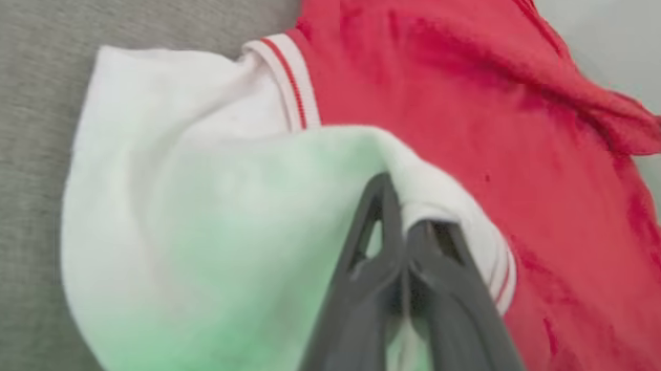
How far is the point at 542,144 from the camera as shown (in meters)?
0.314

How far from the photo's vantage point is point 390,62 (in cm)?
24.3

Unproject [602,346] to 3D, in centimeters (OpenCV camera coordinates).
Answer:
(13.6, 8.2, 25.6)

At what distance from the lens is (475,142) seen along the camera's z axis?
268 mm

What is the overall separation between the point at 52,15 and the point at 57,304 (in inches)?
3.28

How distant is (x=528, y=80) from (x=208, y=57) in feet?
0.751

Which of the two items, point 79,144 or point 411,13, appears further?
point 411,13

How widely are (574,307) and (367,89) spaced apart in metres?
0.151

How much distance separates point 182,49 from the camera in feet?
0.590

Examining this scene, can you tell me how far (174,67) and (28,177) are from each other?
4.9cm

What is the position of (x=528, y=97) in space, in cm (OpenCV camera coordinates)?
(13.1, -5.7, 32.8)

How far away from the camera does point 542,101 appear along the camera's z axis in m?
0.341

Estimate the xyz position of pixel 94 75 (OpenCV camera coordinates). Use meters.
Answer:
(-0.065, -0.031, 0.151)

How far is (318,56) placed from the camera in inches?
8.30

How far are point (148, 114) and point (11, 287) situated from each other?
0.053 metres

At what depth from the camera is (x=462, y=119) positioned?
26.8 centimetres

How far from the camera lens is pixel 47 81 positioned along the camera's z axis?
5.99 inches

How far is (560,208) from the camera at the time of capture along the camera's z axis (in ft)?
0.966

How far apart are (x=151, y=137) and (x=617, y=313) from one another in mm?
251
